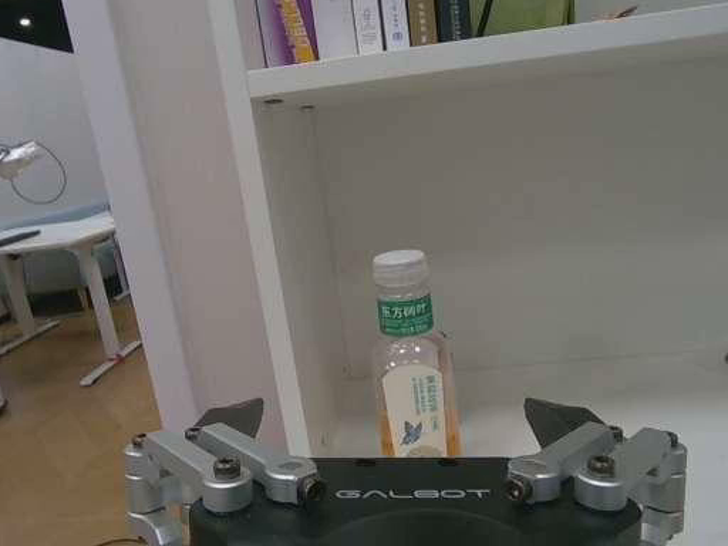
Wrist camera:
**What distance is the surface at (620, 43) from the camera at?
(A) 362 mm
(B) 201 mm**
A

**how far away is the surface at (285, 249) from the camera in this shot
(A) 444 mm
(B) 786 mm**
A

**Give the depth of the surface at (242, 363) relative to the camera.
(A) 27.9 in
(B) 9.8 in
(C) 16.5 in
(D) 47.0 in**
A

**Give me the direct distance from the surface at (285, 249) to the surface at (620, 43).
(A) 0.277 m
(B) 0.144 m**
A

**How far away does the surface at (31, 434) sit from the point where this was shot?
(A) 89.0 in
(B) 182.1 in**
A

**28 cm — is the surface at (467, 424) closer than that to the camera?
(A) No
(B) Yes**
A

